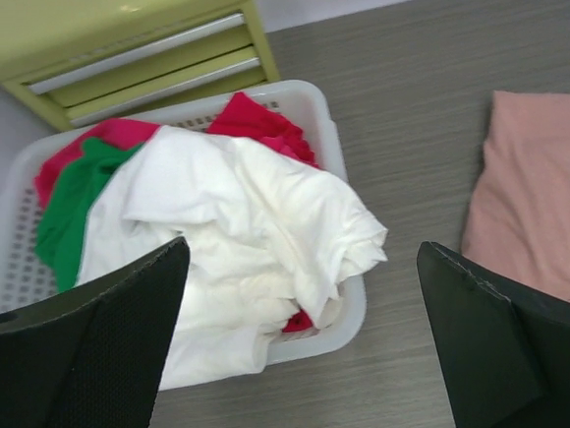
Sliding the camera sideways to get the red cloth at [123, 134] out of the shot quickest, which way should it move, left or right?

right

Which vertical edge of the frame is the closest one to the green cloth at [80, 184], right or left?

left

